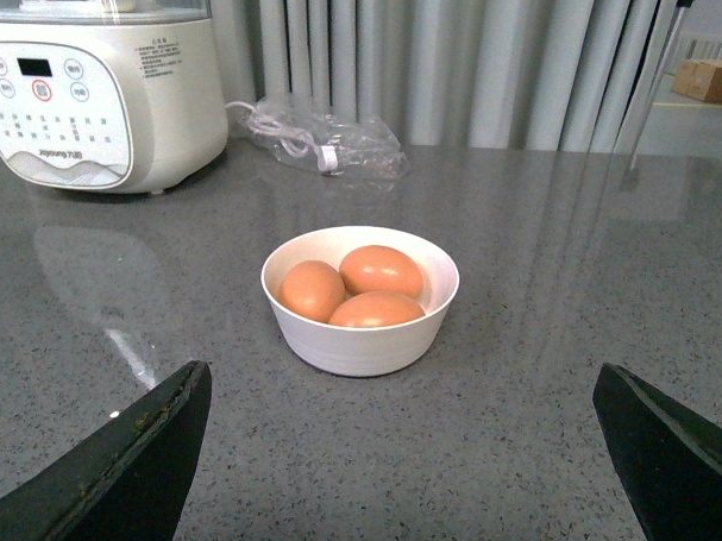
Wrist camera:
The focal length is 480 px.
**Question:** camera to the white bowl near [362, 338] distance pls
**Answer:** It's roughly 24.0 cm from the lens.

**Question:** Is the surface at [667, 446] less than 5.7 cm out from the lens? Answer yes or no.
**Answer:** no

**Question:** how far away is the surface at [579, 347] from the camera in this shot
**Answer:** Estimated at 30.0 cm.

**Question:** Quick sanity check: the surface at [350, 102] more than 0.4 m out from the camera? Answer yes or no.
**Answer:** yes

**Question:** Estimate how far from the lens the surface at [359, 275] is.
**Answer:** It's about 30.8 cm away.

